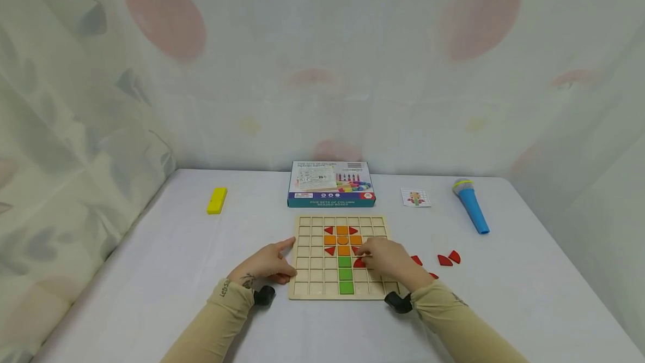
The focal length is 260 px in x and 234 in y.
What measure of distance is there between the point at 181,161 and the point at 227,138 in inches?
7.30

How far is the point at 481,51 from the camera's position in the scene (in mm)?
556

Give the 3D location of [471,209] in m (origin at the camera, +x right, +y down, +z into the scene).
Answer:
(0.382, 0.080, 0.650)

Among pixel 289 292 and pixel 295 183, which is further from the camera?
pixel 295 183

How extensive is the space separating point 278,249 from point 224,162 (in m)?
0.42

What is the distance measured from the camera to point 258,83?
614 mm

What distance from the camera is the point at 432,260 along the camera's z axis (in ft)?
1.82

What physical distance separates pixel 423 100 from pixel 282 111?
358mm

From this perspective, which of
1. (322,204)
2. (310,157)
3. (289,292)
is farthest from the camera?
(310,157)

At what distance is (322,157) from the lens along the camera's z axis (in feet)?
2.58

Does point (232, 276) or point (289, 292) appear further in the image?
point (289, 292)

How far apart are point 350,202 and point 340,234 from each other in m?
0.10

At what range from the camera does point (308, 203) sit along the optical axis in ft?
2.16

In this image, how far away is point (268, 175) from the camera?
2.540 feet

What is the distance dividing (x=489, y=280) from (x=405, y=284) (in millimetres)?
213

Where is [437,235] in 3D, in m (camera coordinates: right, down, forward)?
(0.277, 0.143, 0.608)

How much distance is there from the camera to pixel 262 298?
18.55 inches

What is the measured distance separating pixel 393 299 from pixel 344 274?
113 millimetres

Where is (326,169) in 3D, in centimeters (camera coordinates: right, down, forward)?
(1.2, -3.8, 74.3)

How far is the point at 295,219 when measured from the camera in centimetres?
63.1

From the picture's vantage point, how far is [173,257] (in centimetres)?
56.3

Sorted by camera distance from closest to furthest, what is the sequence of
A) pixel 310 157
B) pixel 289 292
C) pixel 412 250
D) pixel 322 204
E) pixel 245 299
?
1. pixel 245 299
2. pixel 289 292
3. pixel 412 250
4. pixel 322 204
5. pixel 310 157
